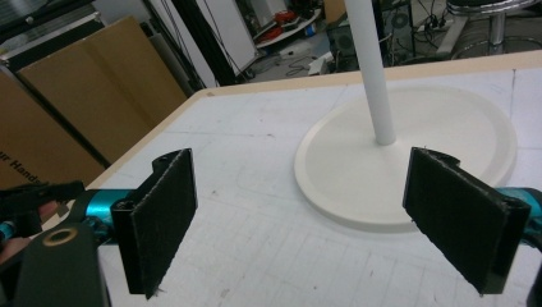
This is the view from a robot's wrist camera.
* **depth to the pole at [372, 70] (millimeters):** 238
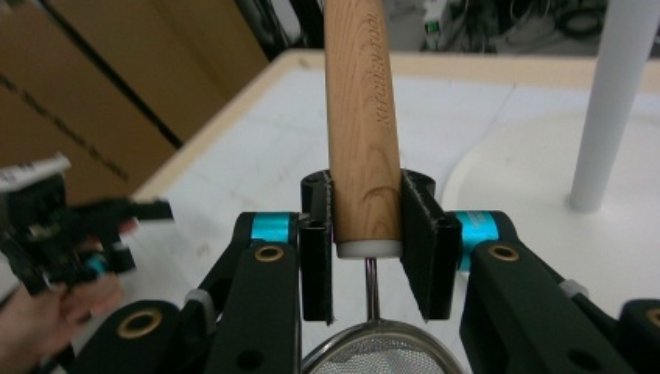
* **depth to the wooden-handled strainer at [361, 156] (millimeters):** 91
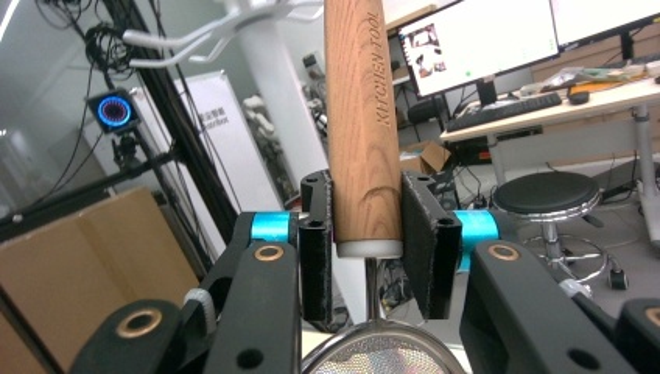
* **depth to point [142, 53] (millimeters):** 1264
